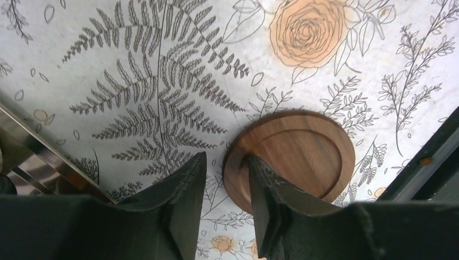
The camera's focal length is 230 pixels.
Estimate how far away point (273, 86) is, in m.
0.135
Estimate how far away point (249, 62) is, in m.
0.128
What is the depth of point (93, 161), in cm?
15.3
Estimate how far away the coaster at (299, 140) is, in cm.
15.2
